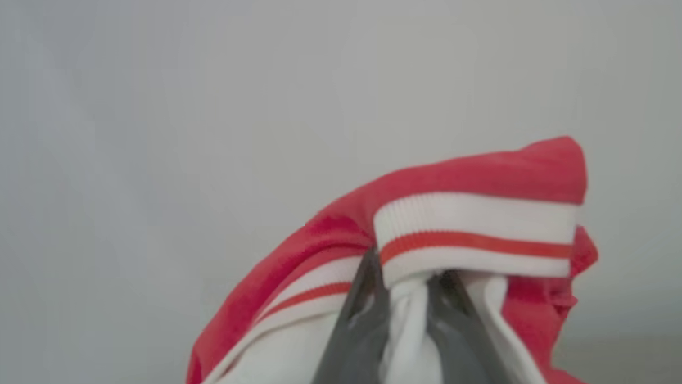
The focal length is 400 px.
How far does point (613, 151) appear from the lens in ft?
1.345

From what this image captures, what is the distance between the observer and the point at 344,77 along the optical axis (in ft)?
1.482

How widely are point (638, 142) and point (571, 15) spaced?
0.161 meters

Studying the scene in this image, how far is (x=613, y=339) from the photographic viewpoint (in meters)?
0.400

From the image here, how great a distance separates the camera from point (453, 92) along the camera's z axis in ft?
1.395

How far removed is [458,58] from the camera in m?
0.409

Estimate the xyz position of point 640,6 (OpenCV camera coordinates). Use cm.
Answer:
(28.8, -18.2, 34.2)

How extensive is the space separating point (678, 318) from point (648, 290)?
0.179ft

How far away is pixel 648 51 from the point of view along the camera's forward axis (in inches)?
14.06

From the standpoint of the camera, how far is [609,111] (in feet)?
1.291

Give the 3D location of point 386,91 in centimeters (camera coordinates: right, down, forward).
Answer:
(5.1, -11.3, 44.6)

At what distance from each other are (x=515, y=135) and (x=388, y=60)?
163mm

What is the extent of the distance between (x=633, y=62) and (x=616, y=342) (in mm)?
304

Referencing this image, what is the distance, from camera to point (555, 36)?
14.76 inches

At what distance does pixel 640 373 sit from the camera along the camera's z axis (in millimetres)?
353

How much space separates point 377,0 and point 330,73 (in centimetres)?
9.3

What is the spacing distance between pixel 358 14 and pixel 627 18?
0.269 meters

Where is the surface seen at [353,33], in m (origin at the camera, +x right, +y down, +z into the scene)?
(0.013, -0.167, 0.425)
